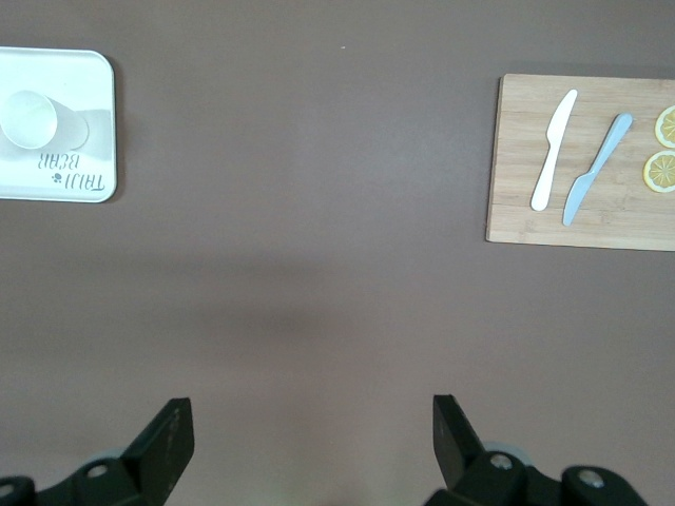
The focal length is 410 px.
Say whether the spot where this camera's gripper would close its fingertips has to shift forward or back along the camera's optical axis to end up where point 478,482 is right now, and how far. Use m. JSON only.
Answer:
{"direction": "back", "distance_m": 0.068}

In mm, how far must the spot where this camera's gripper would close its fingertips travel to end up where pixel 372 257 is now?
465

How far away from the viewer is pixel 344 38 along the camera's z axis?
58.2 cm

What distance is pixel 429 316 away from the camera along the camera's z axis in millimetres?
630

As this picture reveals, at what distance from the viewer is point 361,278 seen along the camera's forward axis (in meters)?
0.63

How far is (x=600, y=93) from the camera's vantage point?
56.8 centimetres

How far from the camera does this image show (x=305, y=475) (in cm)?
67.3

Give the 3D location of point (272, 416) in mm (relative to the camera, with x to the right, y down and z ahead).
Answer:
(-110, 264, 661)

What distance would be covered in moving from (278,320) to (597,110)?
1.828 feet

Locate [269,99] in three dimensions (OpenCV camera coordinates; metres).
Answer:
(-0.104, -0.228, 0.597)

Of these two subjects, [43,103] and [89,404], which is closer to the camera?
[43,103]

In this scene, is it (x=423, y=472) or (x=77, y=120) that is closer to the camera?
(x=77, y=120)

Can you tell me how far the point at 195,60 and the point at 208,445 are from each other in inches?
23.86

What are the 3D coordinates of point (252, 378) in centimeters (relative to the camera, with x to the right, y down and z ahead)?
(-14.0, 19.9, 65.3)

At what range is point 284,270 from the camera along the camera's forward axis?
629 millimetres

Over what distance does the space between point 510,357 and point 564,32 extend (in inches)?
18.98

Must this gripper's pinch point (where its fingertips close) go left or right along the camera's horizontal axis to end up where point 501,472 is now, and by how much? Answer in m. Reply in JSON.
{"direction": "right", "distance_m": 0.050}

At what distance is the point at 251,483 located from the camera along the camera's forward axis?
2.225 feet

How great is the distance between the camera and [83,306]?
64.9cm

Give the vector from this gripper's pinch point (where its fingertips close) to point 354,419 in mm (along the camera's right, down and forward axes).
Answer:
(35, 205, 492)

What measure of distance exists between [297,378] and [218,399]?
13.5 cm

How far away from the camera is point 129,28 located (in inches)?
23.30

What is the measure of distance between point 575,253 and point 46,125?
0.81 metres

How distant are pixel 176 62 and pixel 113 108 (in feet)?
0.39
